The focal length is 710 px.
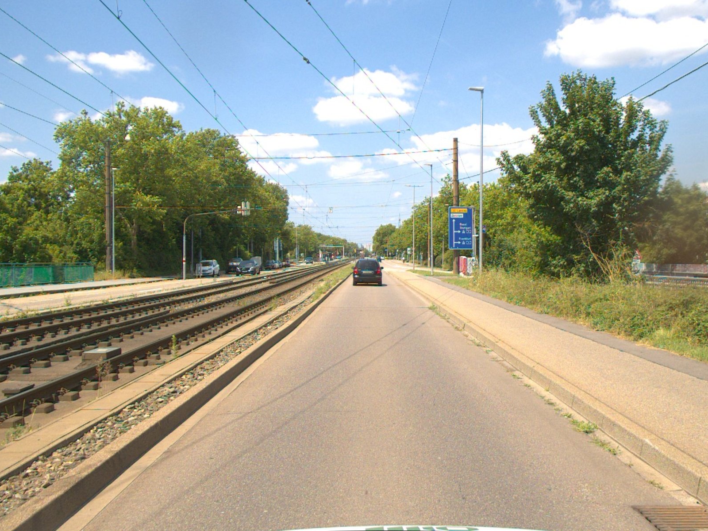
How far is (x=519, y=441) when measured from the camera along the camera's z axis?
6.12m

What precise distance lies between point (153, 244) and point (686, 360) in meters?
67.9

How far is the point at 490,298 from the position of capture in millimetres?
24154

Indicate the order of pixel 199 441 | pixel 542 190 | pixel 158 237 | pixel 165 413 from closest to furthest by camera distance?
pixel 199 441 → pixel 165 413 → pixel 542 190 → pixel 158 237

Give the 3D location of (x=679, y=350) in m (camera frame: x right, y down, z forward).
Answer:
(4.76, 1.19, 10.28)

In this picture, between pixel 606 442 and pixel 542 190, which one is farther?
pixel 542 190

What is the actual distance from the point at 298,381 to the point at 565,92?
13.5 metres

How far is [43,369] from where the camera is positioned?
10537mm

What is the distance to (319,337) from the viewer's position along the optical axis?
575 inches

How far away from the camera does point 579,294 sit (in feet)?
52.1

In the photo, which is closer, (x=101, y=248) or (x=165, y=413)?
(x=165, y=413)

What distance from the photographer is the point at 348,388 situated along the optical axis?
878 centimetres

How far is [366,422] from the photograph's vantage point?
6.95 metres

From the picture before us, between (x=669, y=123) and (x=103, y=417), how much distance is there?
16951 mm

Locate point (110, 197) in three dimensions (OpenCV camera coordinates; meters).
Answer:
(-20.60, -5.47, 61.39)

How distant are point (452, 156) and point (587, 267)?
4263 cm

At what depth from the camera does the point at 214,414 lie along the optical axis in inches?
282

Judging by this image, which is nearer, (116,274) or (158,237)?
(116,274)

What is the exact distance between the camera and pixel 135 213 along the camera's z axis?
211 feet

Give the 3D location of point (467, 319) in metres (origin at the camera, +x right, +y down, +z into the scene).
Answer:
(2.73, 1.24, 17.03)

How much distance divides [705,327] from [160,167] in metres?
61.2

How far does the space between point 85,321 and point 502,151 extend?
1147cm

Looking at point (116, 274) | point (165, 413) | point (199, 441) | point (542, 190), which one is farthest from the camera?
point (116, 274)
